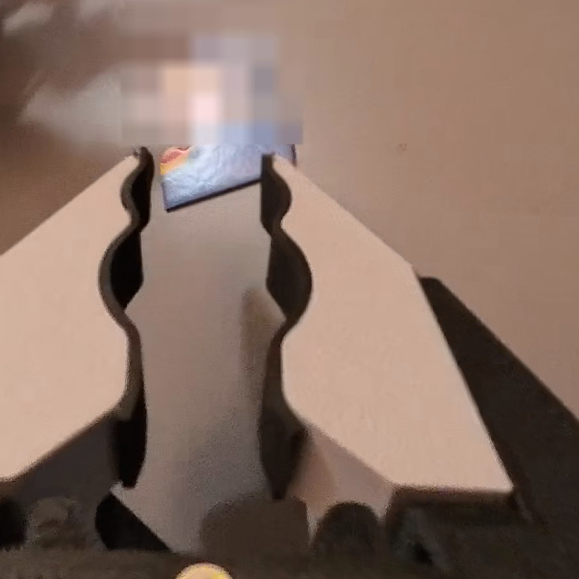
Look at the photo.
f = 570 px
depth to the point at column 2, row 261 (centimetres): 9.0
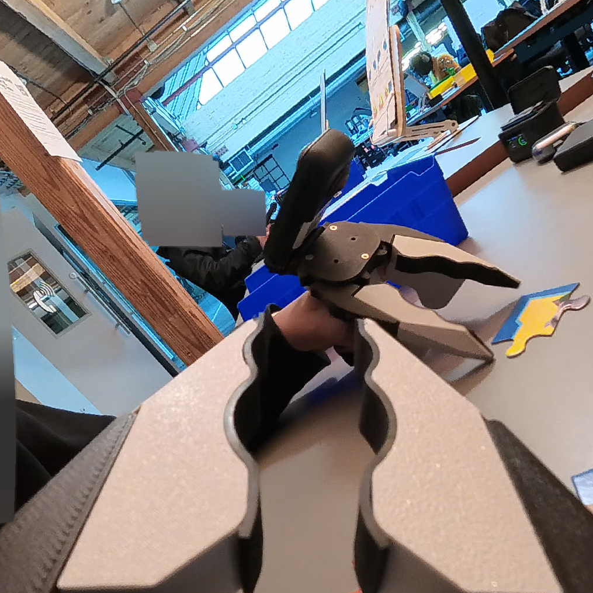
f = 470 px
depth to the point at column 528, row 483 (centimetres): 7.4
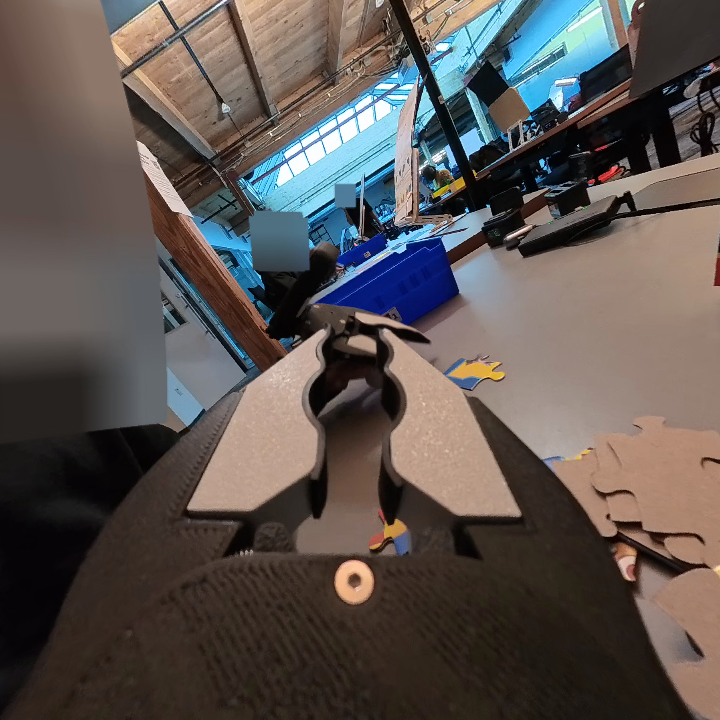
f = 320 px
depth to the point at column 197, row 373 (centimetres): 451.4
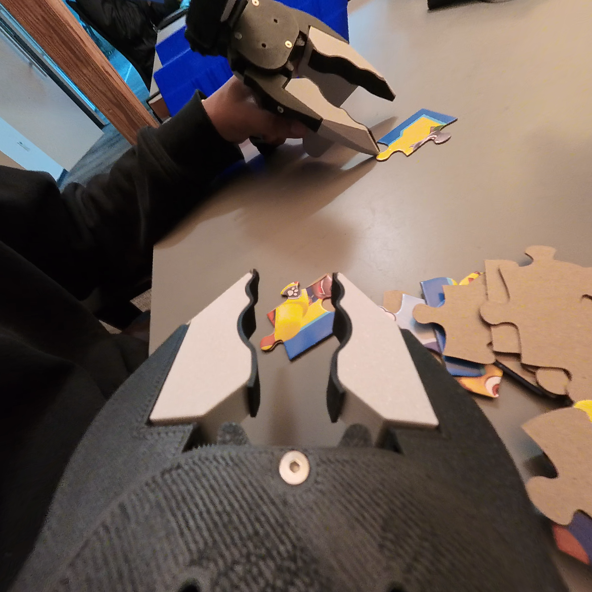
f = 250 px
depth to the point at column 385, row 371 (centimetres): 7.5
